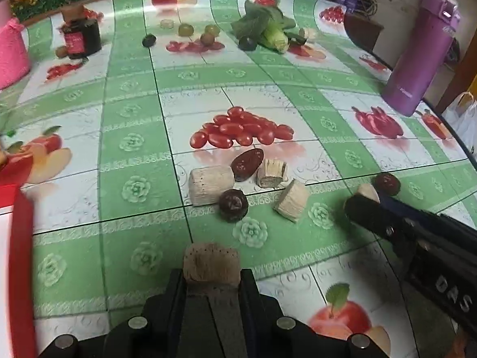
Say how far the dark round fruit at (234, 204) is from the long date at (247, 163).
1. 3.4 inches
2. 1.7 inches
2
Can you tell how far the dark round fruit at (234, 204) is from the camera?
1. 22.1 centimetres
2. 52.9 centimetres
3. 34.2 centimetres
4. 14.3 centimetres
4
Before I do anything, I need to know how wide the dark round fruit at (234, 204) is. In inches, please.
0.7 inches
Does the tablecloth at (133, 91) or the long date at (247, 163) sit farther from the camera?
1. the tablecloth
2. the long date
1
